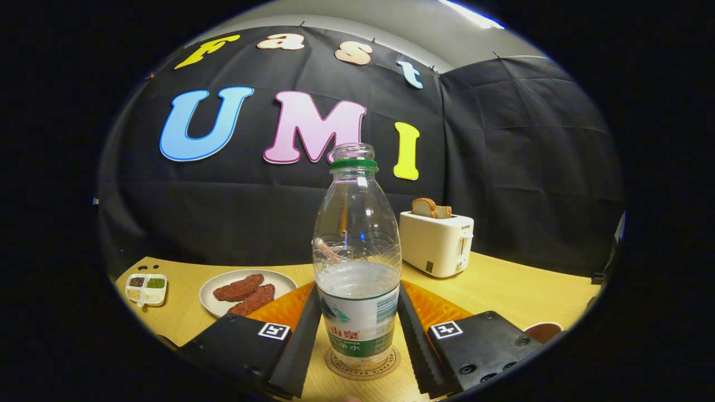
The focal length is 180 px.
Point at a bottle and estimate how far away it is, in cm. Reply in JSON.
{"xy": [356, 235], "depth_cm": 10.0}
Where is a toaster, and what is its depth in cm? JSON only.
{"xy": [435, 239], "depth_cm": 40.3}
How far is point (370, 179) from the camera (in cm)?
11.2
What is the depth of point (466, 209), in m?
0.948
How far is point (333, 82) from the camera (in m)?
0.548
